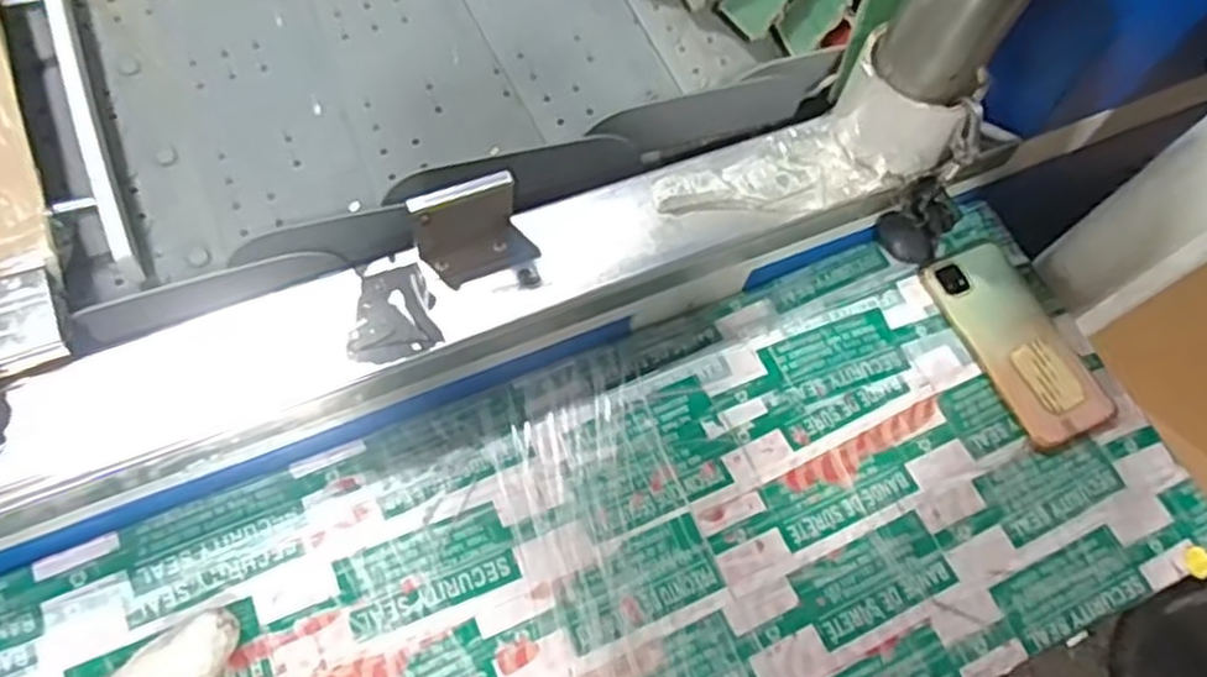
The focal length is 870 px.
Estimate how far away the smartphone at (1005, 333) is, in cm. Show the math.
Opposite edges: (954, 255), (1080, 435)
Actual size parallel to the image plane: about 17.0 cm
Size in pixels = sqrt((1080 - 954)^2 + (435 - 255)^2) = 220 px
Depth = focal length * actual size / size in pixels = 870 * 17.0 / 220 = 67.2 cm
